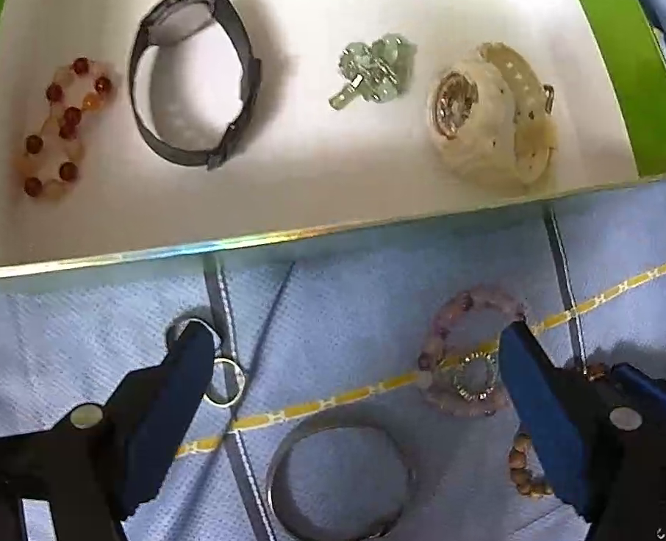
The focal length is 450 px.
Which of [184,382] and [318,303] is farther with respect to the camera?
[318,303]

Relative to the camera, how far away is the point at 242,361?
0.17m

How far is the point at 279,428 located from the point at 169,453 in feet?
0.30

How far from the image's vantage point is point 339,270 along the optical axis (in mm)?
183

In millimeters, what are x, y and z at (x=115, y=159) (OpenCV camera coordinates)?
(-89, -42, 164)

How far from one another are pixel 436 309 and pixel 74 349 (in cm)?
15.0

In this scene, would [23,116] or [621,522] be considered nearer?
[621,522]

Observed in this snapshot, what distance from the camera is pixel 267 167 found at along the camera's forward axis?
0.583 ft

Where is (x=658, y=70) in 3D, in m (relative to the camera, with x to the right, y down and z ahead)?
(0.145, -0.084, 0.147)

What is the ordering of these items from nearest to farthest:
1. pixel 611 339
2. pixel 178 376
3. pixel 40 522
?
1. pixel 178 376
2. pixel 40 522
3. pixel 611 339

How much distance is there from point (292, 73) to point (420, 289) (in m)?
0.11

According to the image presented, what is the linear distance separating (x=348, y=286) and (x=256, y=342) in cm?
4.3

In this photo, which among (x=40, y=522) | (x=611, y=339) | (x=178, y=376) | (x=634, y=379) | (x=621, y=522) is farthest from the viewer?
(x=611, y=339)

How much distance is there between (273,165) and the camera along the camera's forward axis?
17.8 centimetres

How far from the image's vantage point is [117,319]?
6.39 inches

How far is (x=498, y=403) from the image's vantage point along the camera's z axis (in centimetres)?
19.0

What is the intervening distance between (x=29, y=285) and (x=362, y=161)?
13.8 cm

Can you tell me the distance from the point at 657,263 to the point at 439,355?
0.15m

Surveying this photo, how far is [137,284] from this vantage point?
165 mm

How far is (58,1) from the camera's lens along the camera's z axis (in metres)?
0.16

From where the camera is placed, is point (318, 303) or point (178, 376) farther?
point (318, 303)

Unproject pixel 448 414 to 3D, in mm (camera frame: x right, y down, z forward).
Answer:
(49, 64, 185)

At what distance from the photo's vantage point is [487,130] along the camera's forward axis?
16.0cm
